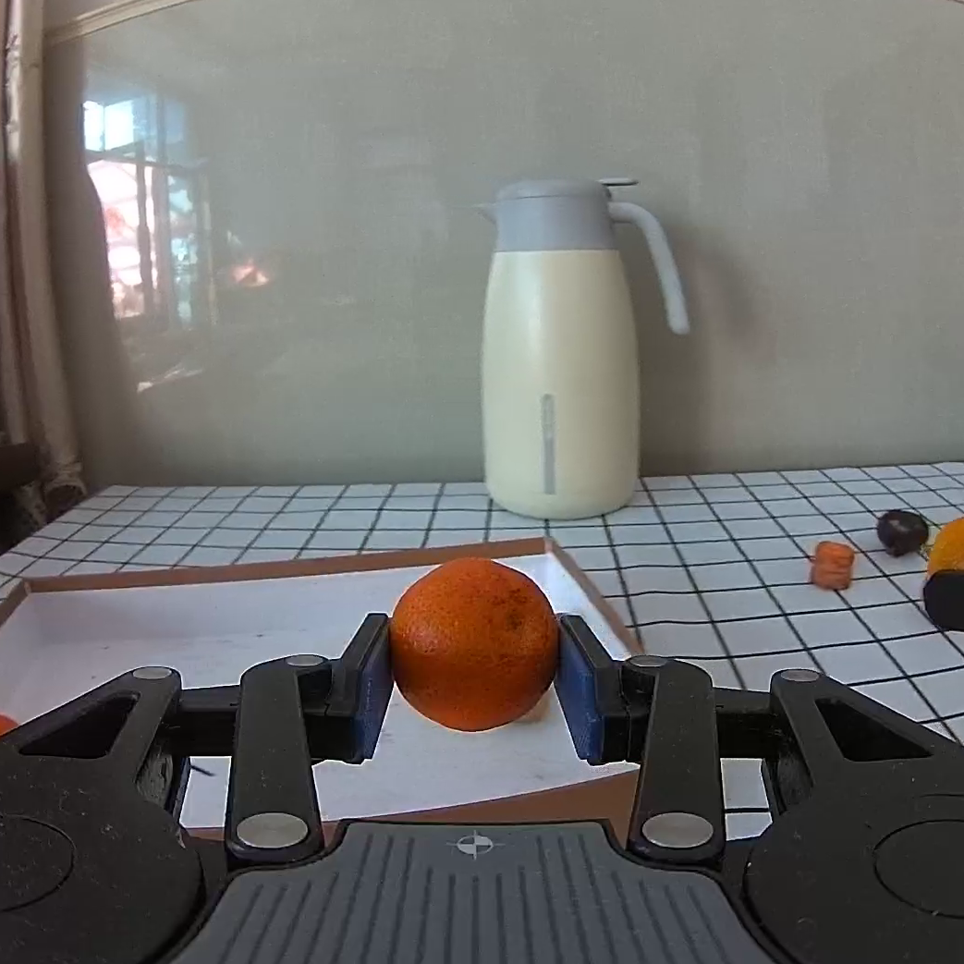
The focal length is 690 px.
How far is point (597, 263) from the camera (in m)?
0.527
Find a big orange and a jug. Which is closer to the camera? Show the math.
Big orange: at (473, 633), depth ≈ 13.0 cm
Jug: at (560, 374), depth ≈ 53.4 cm
Comparison: 13.0 < 53.4
Closer: big orange
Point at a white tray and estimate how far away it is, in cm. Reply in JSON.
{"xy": [62, 637], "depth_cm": 36.8}
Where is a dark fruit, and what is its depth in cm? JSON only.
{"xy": [899, 529], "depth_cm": 43.9}
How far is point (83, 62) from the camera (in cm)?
61.4
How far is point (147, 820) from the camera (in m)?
0.058
